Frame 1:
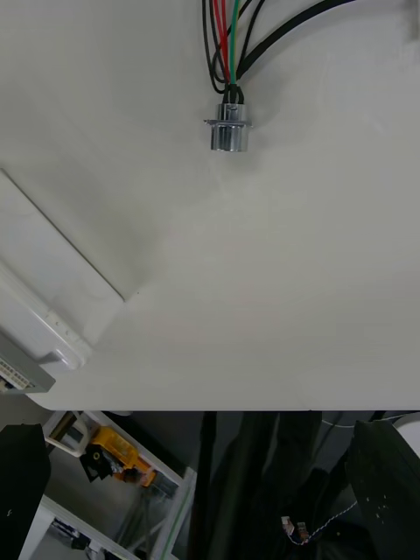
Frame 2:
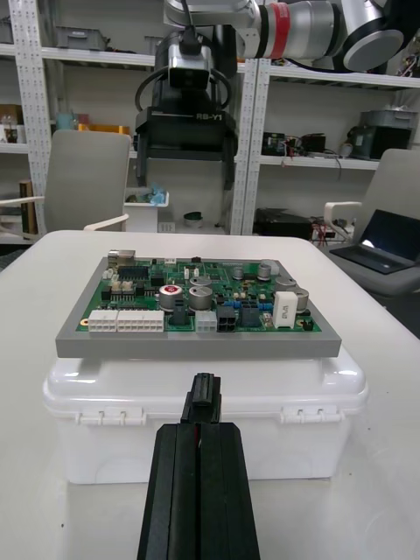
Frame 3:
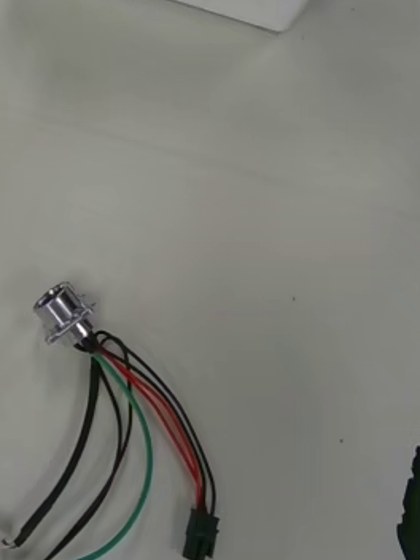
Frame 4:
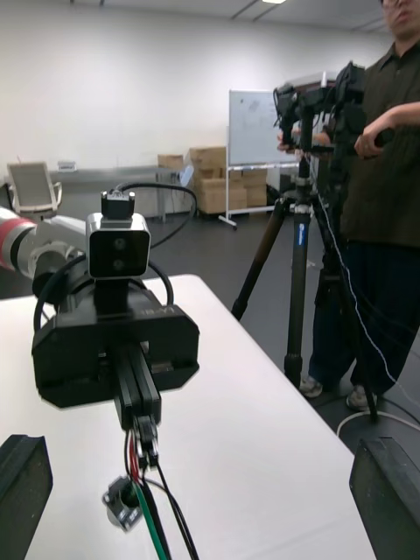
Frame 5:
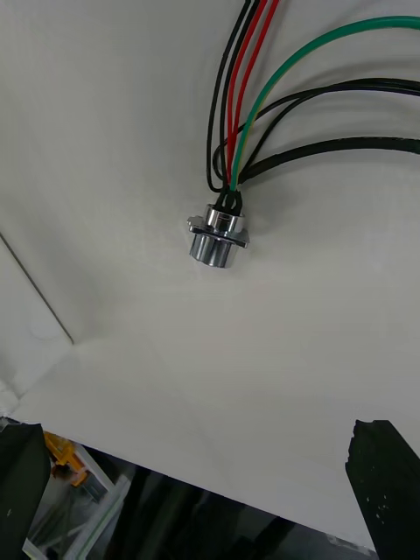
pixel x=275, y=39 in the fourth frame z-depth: 5097mm
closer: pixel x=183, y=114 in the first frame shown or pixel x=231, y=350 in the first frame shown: pixel x=183, y=114 in the first frame shown
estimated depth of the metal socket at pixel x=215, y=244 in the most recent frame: 192mm
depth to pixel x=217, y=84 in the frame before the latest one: 4991mm
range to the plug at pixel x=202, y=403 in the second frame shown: 121mm
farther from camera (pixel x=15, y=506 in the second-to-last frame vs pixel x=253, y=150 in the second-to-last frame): pixel x=253, y=150 in the second-to-last frame
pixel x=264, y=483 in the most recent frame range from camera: 356mm
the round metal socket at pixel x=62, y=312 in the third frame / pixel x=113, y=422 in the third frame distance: 71mm
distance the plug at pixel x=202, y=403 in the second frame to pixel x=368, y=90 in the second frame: 3494mm
